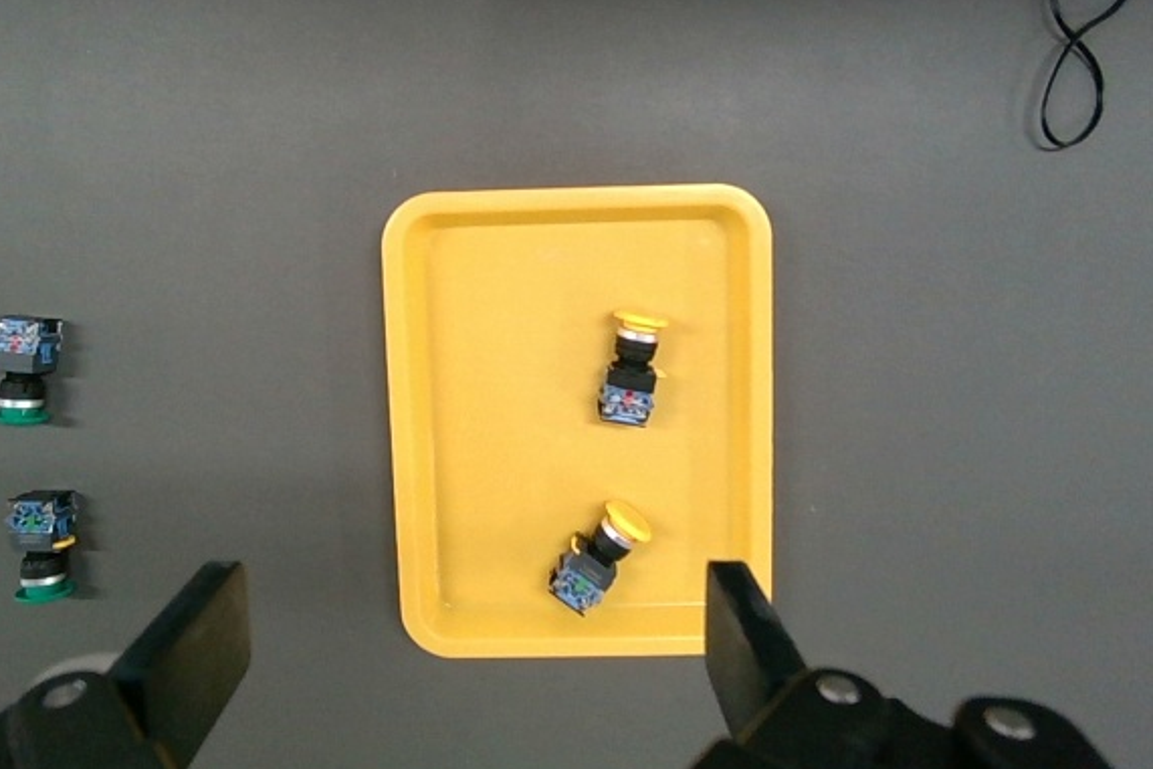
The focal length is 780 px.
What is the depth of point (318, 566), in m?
0.59
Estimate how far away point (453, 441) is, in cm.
57.7
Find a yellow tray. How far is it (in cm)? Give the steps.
Position in the image: (509, 281)
Edges: (575, 188), (587, 654)
Size in the image = sqrt((587 - 575)^2 + (654 - 188)^2) = 466 px
Physical size: about 33.3 cm
Depth = focal length * physical size / size in the image = 780 * 33.3 / 466 = 55.7 cm
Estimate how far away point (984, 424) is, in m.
0.56
